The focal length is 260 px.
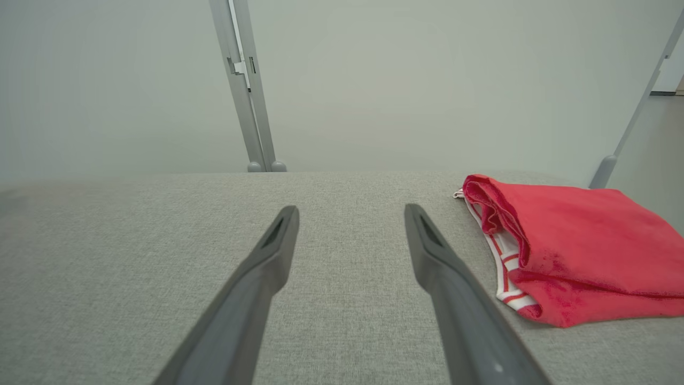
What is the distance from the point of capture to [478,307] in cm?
6.4

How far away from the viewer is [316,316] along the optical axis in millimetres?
191

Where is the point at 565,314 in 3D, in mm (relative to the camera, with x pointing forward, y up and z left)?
(184, -89, -161)

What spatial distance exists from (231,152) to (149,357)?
2.048 feet

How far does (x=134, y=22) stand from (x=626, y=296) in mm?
899

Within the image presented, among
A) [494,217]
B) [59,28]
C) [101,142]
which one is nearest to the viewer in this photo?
[494,217]

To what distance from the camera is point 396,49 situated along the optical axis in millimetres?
587

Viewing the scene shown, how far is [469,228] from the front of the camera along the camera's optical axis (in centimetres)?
27.3

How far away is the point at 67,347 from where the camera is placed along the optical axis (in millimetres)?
173

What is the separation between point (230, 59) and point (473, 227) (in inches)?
24.39

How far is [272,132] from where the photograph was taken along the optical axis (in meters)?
0.70

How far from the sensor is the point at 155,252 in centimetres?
25.0

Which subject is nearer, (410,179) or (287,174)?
(410,179)

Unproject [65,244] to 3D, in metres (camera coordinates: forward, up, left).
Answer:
(0.264, -0.055, 0.290)

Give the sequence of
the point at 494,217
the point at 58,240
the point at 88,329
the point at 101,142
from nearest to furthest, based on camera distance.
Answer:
the point at 88,329, the point at 494,217, the point at 58,240, the point at 101,142

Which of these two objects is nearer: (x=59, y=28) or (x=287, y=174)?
(x=287, y=174)

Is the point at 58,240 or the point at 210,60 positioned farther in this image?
the point at 210,60

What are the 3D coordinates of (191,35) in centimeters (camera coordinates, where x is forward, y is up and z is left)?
(57.7, 34.9, 33.6)

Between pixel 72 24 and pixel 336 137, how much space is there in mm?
663

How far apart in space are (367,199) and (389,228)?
0.06 metres

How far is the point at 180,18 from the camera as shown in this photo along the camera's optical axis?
0.56 m

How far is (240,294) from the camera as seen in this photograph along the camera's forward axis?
6.9 centimetres

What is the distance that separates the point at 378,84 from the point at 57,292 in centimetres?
62.8
